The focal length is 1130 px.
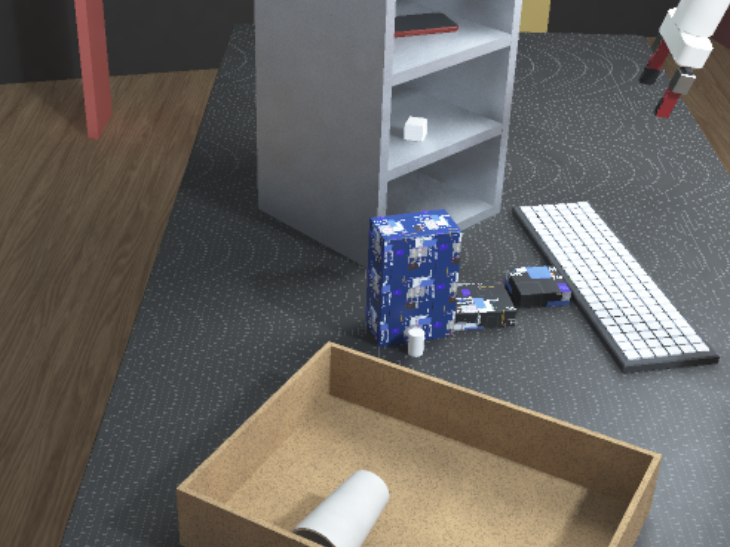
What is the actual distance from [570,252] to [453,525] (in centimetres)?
59.6

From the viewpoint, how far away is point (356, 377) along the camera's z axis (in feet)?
4.38

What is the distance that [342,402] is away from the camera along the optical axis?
4.453ft

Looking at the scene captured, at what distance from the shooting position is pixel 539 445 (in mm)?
1248

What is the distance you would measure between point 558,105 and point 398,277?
897 mm

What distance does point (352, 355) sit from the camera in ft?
4.34

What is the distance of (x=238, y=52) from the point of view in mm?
2387

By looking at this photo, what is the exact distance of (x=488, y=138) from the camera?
1698 mm

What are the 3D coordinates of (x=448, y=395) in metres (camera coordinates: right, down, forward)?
(0.094, 0.137, 1.278)

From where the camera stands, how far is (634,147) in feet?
6.65

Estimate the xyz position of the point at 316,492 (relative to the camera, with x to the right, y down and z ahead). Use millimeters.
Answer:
(-52, 237, 1220)

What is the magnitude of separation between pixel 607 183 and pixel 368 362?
75.4cm

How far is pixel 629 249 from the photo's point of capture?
1678 mm

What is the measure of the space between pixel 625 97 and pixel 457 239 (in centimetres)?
95.8

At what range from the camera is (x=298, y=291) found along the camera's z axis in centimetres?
157.6

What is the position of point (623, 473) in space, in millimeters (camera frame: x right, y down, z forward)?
(275, 213, 1209)
